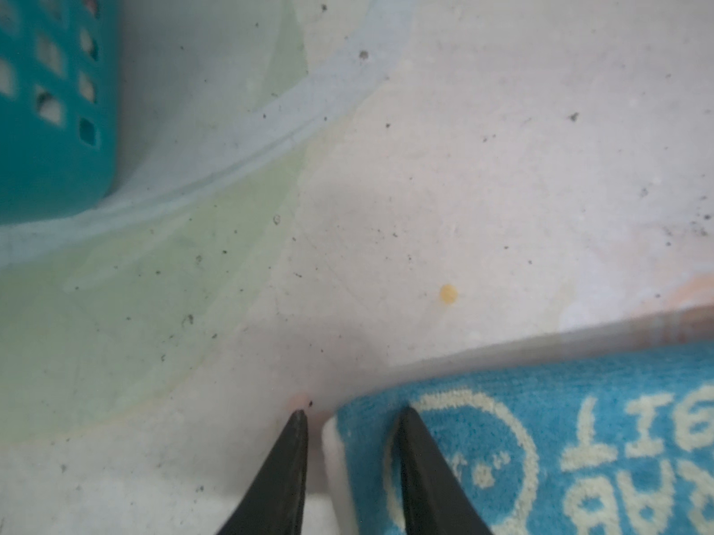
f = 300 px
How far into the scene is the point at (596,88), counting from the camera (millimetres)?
99 millimetres

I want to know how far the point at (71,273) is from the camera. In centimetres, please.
9.7 centimetres

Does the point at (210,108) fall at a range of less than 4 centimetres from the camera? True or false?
False

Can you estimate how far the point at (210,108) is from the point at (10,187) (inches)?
2.1 inches

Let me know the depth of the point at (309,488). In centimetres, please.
10.0 centimetres

